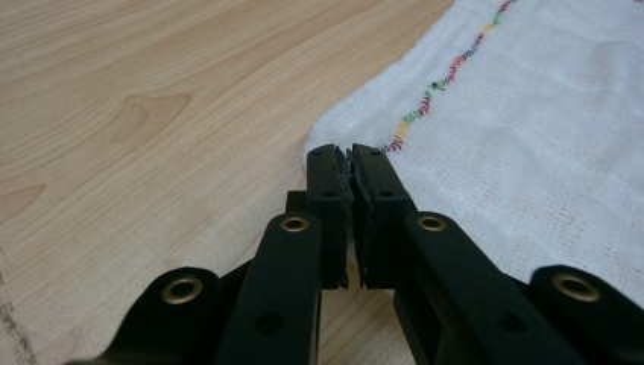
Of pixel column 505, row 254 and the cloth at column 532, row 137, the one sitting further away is the cloth at column 532, row 137.
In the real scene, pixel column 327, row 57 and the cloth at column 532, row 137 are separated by 10.5 cm, point to point.
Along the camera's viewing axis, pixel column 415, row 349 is 7.2 cm out.
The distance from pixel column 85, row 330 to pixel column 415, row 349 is 9.9 cm.
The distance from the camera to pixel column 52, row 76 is 15.1 cm.
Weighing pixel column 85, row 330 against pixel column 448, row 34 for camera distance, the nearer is pixel column 85, row 330.
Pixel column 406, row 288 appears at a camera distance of 7.9 cm.
